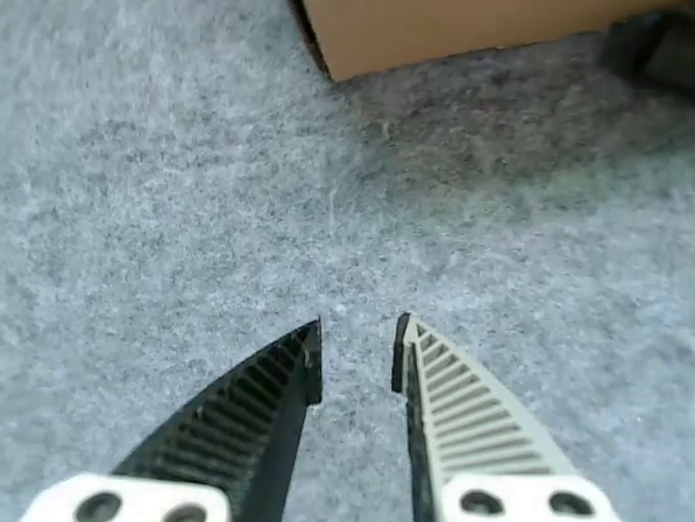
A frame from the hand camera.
Query: Judging from the image, how far is the surface at column 423, row 20 from the surface at column 310, row 361? Tell me briefly.
Result: Around 3.2 inches.
Query: How far do you reckon the surface at column 171, row 189 is from the surface at column 331, row 431? Tell me briefly.
Result: Close to 3.4 inches.
Query: Depth comparison between the surface at column 459, row 120 and the surface at column 310, row 361: which is farther? Answer in a sentence.
Result: The surface at column 459, row 120 is more distant.
Query: The surface at column 9, row 18: less than 10 inches from camera? (Y/N)
Result: Y
Query: distance from the surface at column 9, row 18 to the surface at column 286, row 232? Tell me briefly.
Result: Straight line: 4.2 inches.
Query: Okay, the surface at column 423, row 20 versus the surface at column 171, row 189: which one's closer to the camera? Answer in a sentence.
Result: The surface at column 423, row 20 is in front.
Query: Give the depth of the surface at column 286, row 232 relative to the camera. Tell me briefly.
Result: 6.1 inches, roughly.
